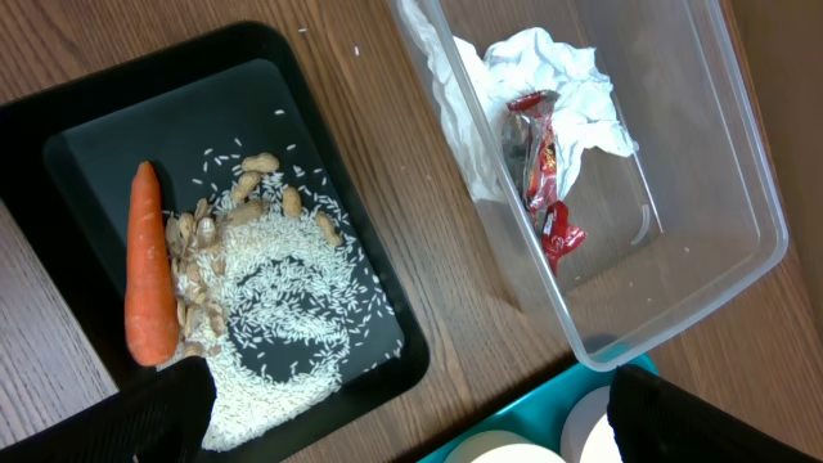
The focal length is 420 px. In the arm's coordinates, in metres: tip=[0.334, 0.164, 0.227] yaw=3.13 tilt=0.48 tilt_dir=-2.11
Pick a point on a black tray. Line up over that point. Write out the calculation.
Black tray: at (72, 233)
Where the gripper would land: (333, 262)
Error right in the image: about -0.172 m
Error up in the image: about 0.022 m
Image right, in the arm's axes = (cos(yaw), sin(yaw)) = (cos(3.13), sin(3.13)) = (-1.000, 0.012)
Image up, in the arm's axes = (-sin(yaw), cos(yaw)) = (-0.012, -1.000)
Move = error right * image right + error up * image up = -0.172 * (-1.000, 0.012) + 0.022 * (-0.012, -1.000) = (0.172, -0.024) m
Target = tip + move = (0.334, 0.164) + (0.172, -0.024) = (0.506, 0.140) m
Distance to move = sqrt(0.172^2 + (-0.024)^2) = 0.174 m
Lined up before the move (within 0.02 m)? 0.174 >= 0.02, so no
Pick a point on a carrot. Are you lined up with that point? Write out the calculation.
Carrot: at (152, 328)
Where the gripper would land: (333, 262)
Error right in the image: about -0.118 m
Error up in the image: about -0.039 m
Image right, in the arm's axes = (cos(yaw), sin(yaw)) = (cos(3.13), sin(3.13)) = (-1.000, 0.012)
Image up, in the arm's axes = (-sin(yaw), cos(yaw)) = (-0.012, -1.000)
Move = error right * image right + error up * image up = -0.118 * (-1.000, 0.012) + (-0.039) * (-0.012, -1.000) = (0.118, 0.038) m
Target = tip + move = (0.334, 0.164) + (0.118, 0.038) = (0.452, 0.202) m
Distance to move = sqrt(0.118^2 + 0.038^2) = 0.124 m
Lined up (within 0.02 m)? 0.124 >= 0.02, so no
